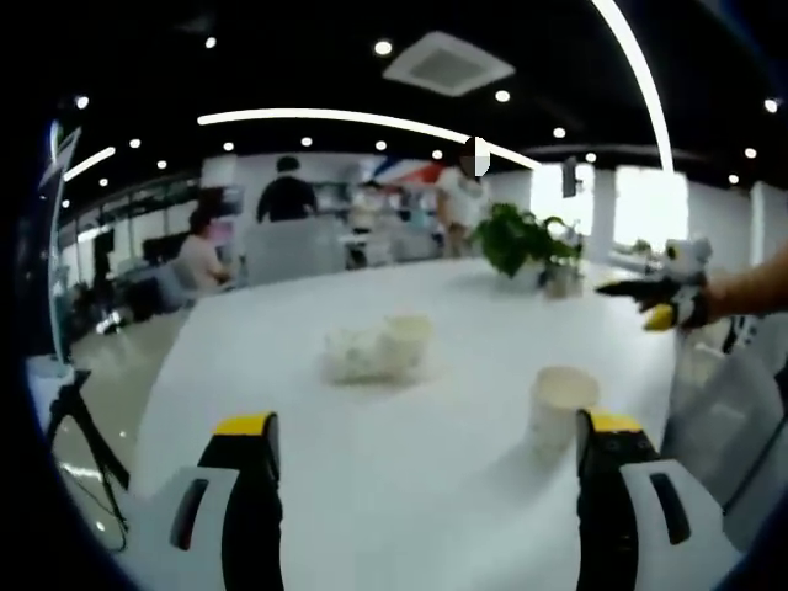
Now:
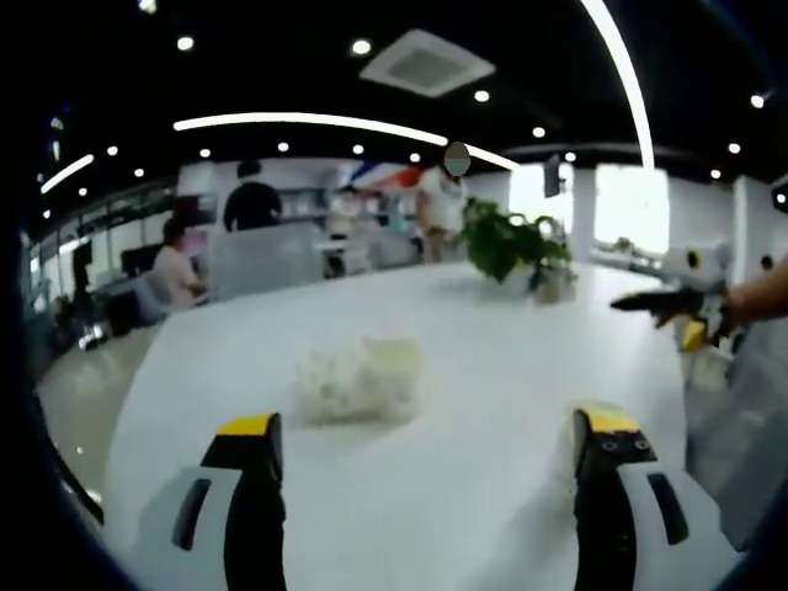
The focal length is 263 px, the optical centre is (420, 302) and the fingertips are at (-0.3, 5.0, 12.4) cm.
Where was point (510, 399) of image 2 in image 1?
[509, 374]
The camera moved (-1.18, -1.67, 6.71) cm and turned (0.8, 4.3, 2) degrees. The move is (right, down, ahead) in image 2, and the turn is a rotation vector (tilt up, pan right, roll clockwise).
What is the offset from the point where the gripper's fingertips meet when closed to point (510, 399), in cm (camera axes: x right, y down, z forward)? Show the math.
Same point in image 1: (509, 374)
Lens distortion: too large to triangulate
Depth ≈ 33.7 cm
Right of the camera ≈ 12.6 cm
Down from the camera ≈ 13.6 cm
Offset = (right, down, depth) - fingertips = (12.6, 13.6, 33.7) - (-0.3, 5.0, 12.4) = (12.9, 8.6, 21.3) cm
If I closed now, would that point be between the fingertips? no
